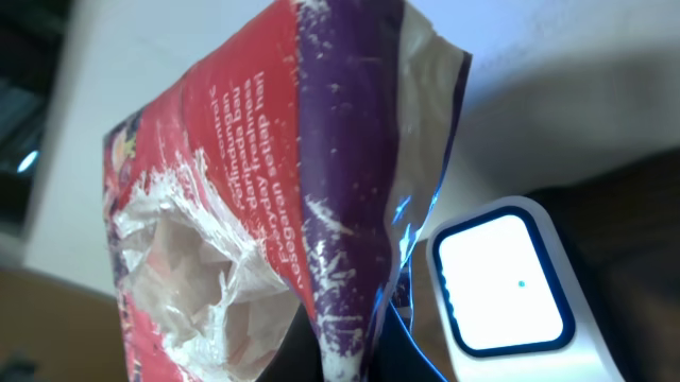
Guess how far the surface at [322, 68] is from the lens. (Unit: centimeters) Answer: 6.4 centimeters
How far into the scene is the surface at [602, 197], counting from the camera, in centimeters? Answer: 26.1 centimeters
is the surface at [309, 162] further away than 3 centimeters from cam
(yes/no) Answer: yes
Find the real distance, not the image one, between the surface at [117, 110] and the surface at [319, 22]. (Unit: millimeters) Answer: 259 millimeters
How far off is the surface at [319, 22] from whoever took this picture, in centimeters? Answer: 6.4 centimeters
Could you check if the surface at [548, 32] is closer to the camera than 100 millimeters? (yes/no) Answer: no
